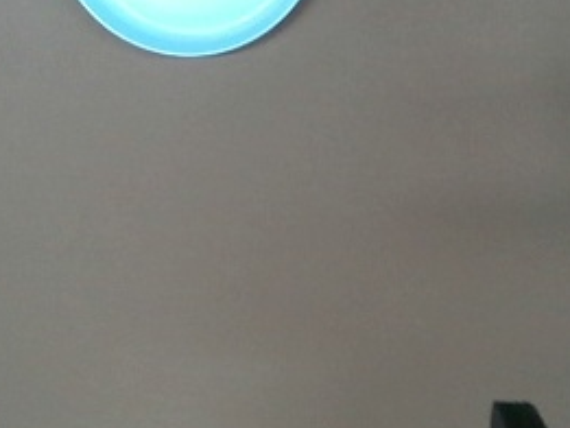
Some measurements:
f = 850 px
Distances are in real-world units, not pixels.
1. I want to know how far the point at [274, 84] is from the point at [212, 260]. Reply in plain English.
Around 138 millimeters, point to point.
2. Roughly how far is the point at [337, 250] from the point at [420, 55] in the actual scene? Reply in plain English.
approx 152 millimeters
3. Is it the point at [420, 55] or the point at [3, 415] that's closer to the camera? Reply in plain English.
Should be the point at [420, 55].
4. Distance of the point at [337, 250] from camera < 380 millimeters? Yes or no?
no
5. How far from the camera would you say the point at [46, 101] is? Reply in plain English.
Around 605 millimeters.
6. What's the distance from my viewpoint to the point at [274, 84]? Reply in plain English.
About 593 millimeters from the camera.
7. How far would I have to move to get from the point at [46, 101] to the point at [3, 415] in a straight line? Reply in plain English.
Estimated: 249 millimeters.
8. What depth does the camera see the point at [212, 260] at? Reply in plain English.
628 millimeters from the camera.
